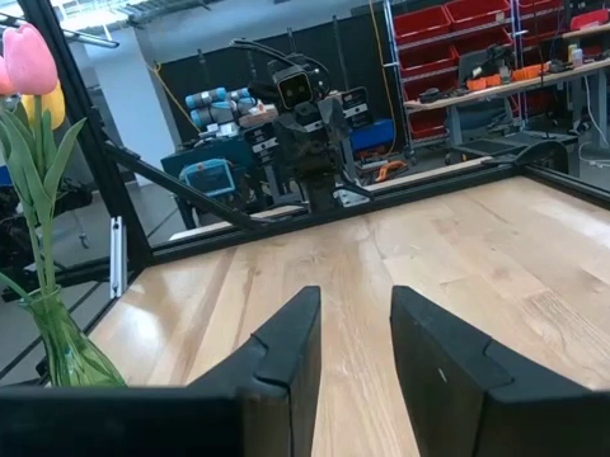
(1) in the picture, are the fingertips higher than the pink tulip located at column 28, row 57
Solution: No.
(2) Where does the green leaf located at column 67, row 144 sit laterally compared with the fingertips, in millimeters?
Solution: 224 mm left.
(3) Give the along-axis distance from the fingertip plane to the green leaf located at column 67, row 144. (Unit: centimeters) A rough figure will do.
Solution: 25 cm.
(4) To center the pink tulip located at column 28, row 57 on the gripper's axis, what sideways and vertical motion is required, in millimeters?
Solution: 231 mm left, 70 mm up.
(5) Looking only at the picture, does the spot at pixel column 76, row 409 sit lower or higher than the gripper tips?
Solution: Lower.
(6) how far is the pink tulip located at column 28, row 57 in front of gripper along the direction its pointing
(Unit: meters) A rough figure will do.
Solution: 0.24 m.
